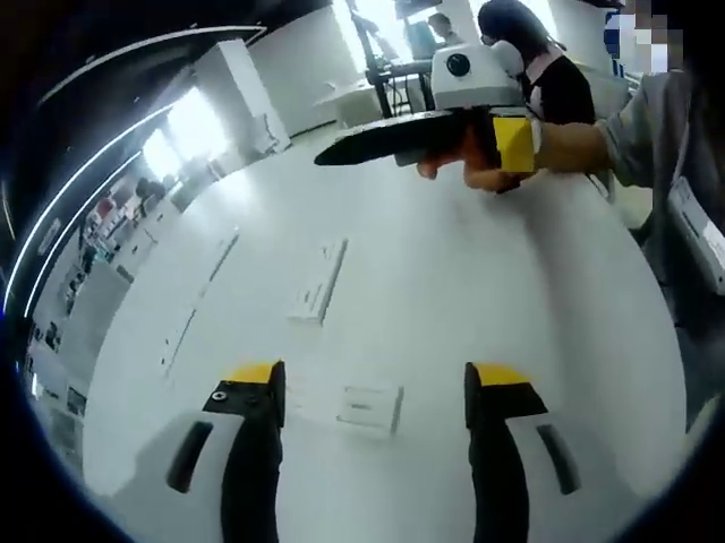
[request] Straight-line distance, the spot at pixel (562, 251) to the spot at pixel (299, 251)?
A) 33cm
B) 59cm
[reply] A) 33cm
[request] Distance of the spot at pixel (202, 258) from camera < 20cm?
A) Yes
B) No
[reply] B) No
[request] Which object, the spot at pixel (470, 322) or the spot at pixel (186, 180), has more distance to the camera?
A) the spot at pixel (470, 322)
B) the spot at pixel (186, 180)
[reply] B) the spot at pixel (186, 180)
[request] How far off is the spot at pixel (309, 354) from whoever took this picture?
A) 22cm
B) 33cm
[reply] A) 22cm
